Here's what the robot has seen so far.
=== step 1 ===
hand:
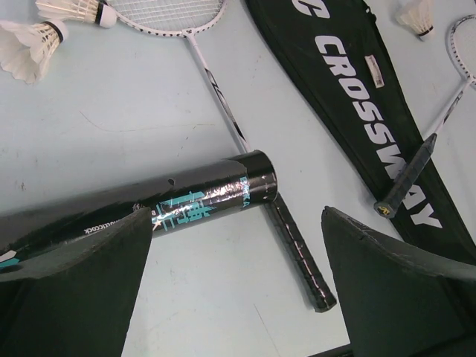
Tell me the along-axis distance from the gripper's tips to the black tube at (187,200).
About 90 millimeters.
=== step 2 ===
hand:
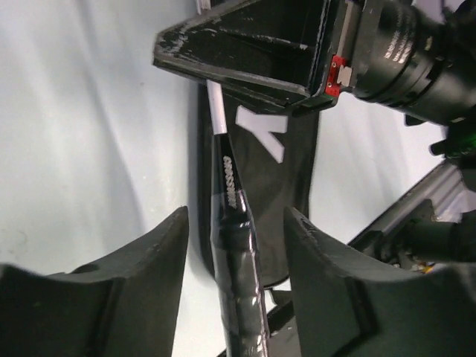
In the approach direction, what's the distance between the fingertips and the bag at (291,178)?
About 98 millimeters.
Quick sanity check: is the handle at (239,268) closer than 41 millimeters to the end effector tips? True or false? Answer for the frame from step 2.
True.
